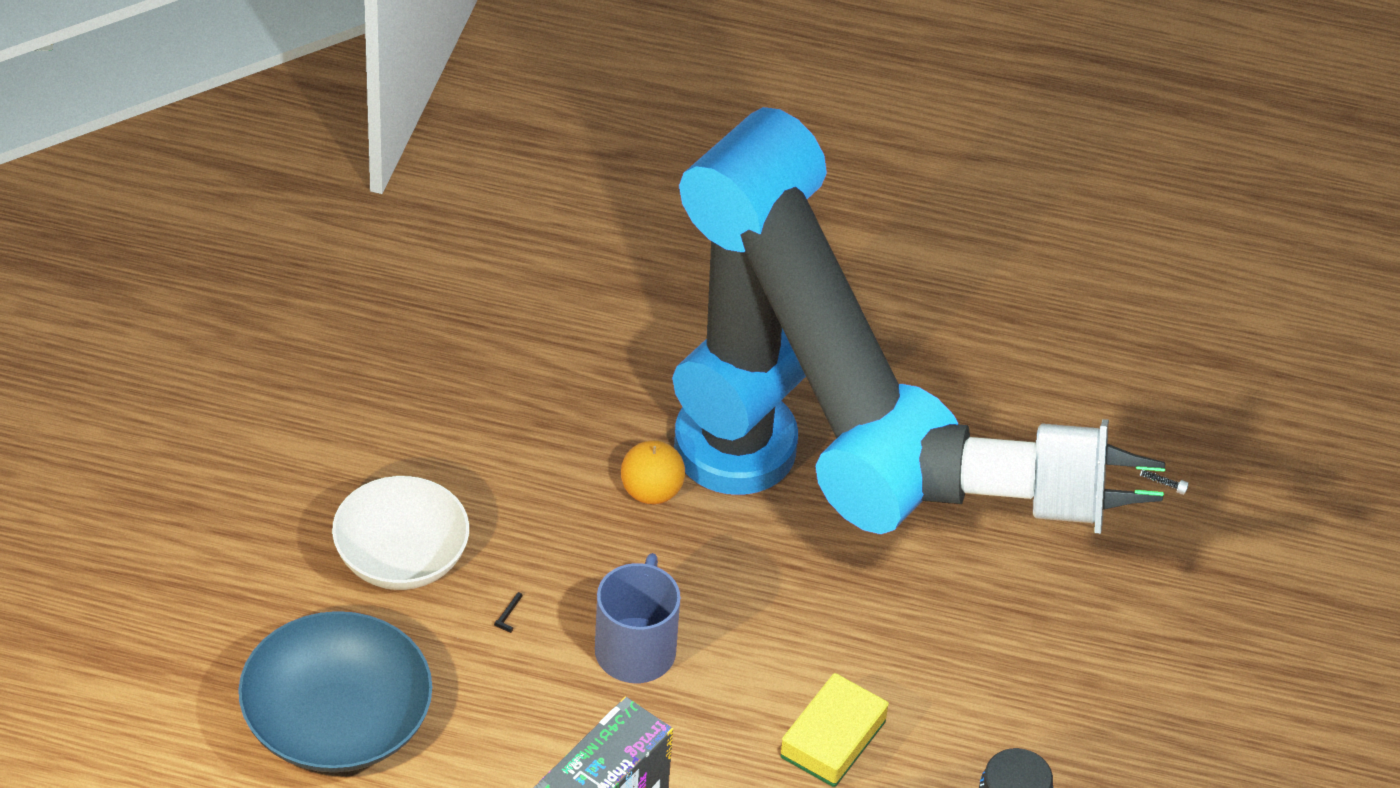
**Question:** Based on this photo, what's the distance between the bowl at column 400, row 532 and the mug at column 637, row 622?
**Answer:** 1 ft

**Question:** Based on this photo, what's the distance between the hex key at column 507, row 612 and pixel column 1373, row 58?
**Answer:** 4 ft

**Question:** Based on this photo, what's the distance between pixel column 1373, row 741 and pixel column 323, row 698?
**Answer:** 3 ft

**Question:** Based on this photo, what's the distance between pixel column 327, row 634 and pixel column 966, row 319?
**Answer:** 3 ft

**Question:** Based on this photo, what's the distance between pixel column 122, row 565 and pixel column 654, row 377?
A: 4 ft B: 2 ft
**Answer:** B

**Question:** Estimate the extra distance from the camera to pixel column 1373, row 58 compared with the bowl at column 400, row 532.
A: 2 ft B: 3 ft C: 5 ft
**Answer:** A

